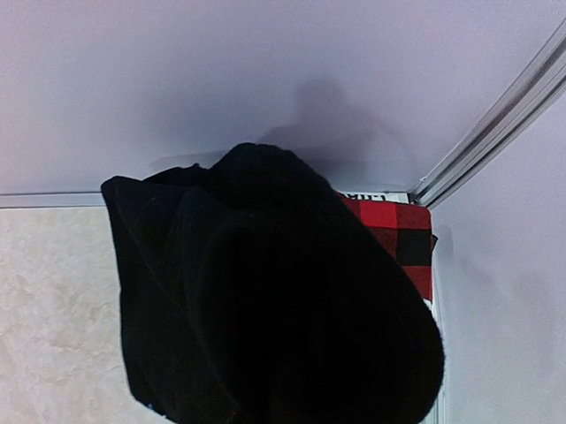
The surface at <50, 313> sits 290 millimeters from the camera.
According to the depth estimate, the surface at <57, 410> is 243 millimeters from the camera.
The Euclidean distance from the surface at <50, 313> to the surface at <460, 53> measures 516 millimeters.
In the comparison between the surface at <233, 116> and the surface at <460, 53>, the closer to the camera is the surface at <460, 53>.
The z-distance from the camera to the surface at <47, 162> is 284 millimeters.
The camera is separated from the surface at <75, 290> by 307 millimeters.
